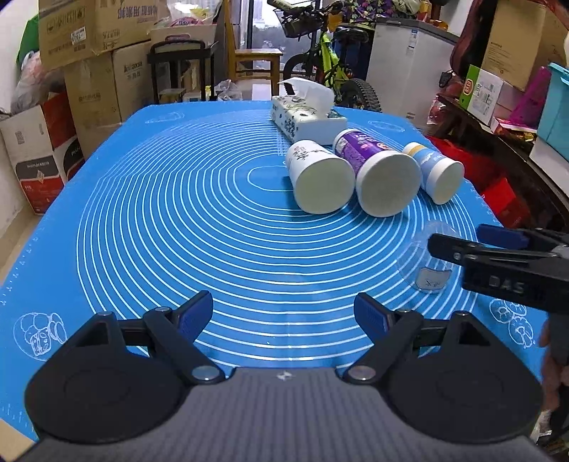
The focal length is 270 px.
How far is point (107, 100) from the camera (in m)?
0.610
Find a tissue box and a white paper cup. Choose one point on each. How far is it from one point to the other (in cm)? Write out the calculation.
Tissue box: at (299, 121), depth ≈ 36.9 cm
White paper cup: at (323, 180), depth ≈ 26.3 cm
Gap in the image plane ≈ 11.4 cm
Depth gap = 36.9 − 26.3 = 10.6 cm
Total distance = √(gap in the image plane² + depth gap²) = √(11.4² + 10.6²) = 15.6 cm
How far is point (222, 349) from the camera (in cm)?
17.4
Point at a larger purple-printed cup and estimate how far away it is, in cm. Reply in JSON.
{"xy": [388, 175], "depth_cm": 26.1}
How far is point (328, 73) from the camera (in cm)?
98.0
